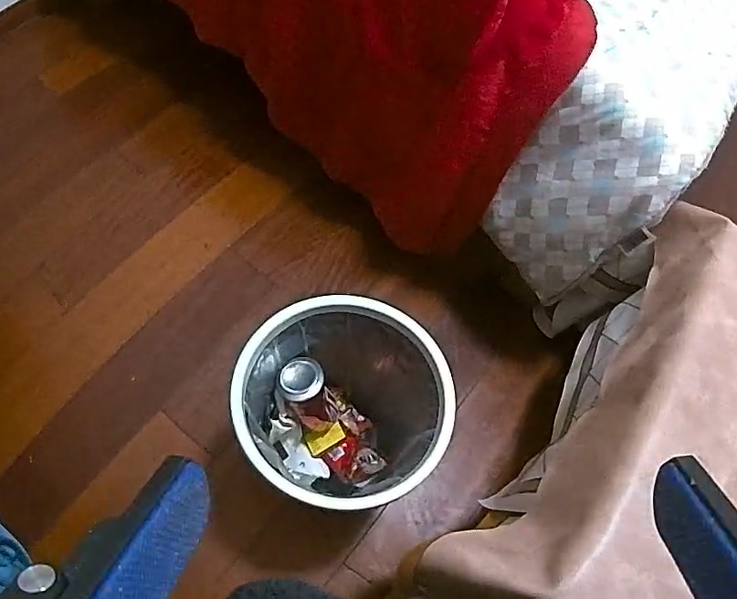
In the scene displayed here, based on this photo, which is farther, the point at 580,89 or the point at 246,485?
the point at 246,485

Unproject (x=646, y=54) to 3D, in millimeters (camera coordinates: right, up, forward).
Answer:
(394, 359, 683)

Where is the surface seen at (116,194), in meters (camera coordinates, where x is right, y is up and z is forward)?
(-0.490, 0.200, 0.994)

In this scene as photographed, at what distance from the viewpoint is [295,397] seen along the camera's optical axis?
0.685 m

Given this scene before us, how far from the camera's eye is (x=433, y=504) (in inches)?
32.59

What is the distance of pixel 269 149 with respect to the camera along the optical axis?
110.1 cm

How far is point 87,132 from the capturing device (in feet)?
3.454

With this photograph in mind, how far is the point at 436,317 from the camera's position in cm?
98.6

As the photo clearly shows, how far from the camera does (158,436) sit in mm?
806

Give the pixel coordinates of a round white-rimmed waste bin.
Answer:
(342, 401)

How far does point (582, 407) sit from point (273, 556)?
19.19 inches

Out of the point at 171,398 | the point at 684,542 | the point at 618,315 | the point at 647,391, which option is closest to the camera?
the point at 684,542

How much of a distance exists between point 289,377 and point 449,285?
0.428 m

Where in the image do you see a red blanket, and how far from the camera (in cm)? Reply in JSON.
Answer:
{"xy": [351, 26], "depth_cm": 74.8}

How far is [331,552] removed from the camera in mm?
768

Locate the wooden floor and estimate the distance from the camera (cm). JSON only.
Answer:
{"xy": [58, 246], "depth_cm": 92.3}

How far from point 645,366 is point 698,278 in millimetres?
141

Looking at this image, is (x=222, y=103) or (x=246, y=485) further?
(x=222, y=103)

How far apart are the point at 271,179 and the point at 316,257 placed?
0.197 metres

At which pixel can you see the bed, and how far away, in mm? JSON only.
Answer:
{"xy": [643, 90], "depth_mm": 625}

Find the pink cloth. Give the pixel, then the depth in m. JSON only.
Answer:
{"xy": [679, 437], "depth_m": 0.460}

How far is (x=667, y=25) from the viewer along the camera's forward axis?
0.775m
